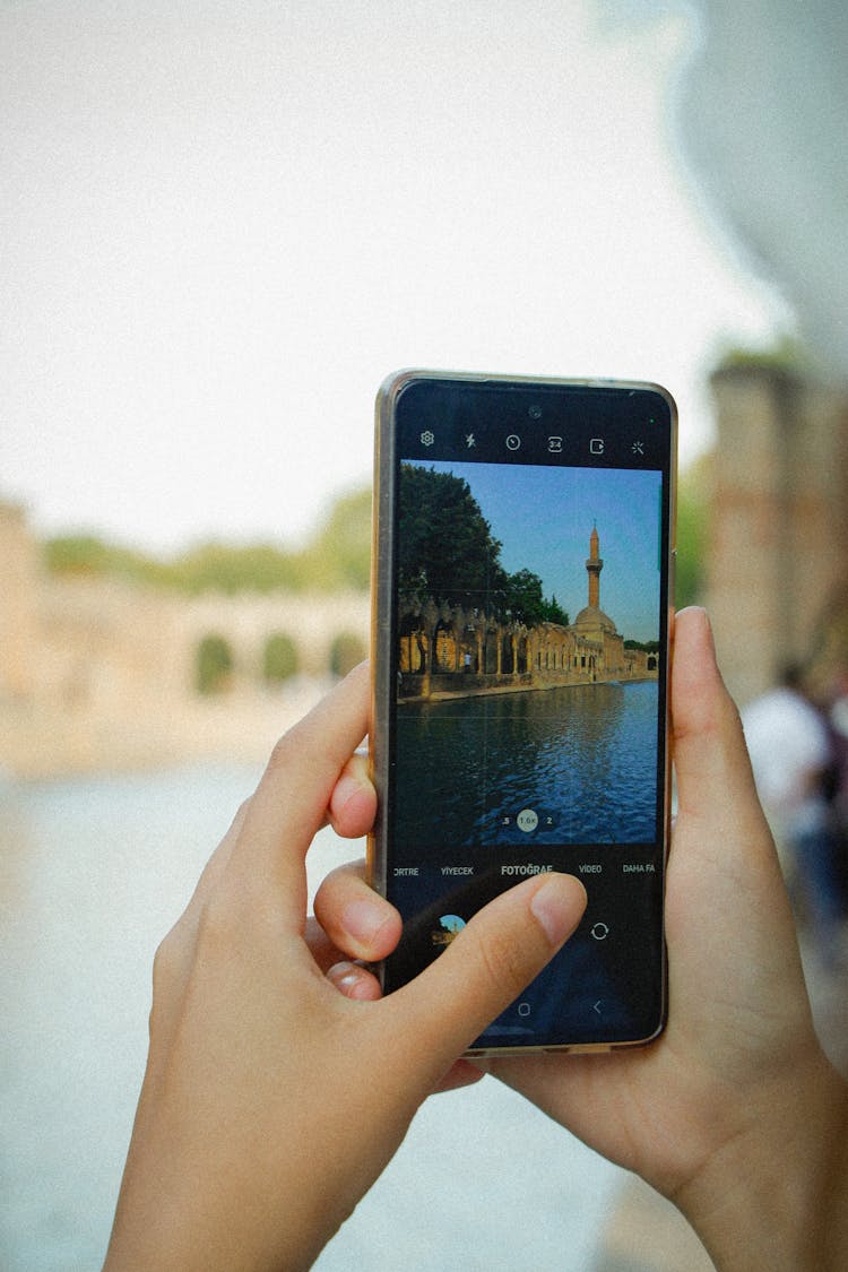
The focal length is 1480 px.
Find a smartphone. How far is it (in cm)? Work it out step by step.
Pixel: (527, 681)
Opposite edges: (511, 380), (547, 1047)
Span in pixels = sqrt((547 - 511)^2 + (1047 - 380)^2) = 668 px
Physical span: about 16.3 cm
Depth = focal length * physical span / span in pixels = 1480 * 16.3 / 668 = 36.1 cm
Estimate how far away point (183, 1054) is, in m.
0.309
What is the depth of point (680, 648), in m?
0.371
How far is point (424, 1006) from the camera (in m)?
0.306
